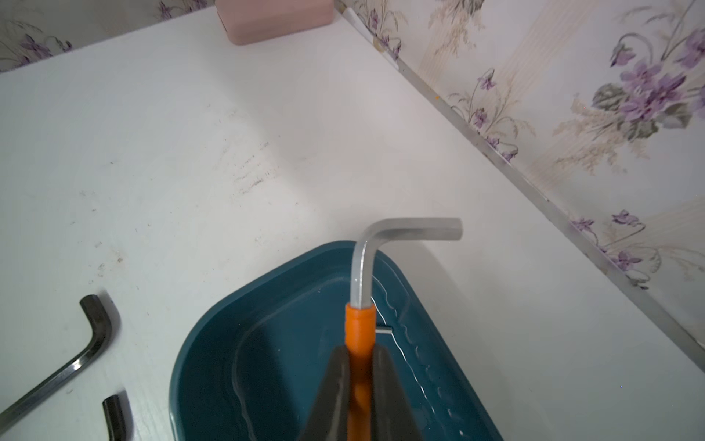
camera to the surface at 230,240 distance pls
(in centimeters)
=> 25.3 cm
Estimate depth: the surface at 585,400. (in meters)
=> 0.230 m
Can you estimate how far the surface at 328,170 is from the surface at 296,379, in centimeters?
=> 20.3 cm
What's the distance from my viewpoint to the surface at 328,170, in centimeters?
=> 29.7 cm
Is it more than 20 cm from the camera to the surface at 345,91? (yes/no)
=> yes
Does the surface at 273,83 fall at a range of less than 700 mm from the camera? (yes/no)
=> yes
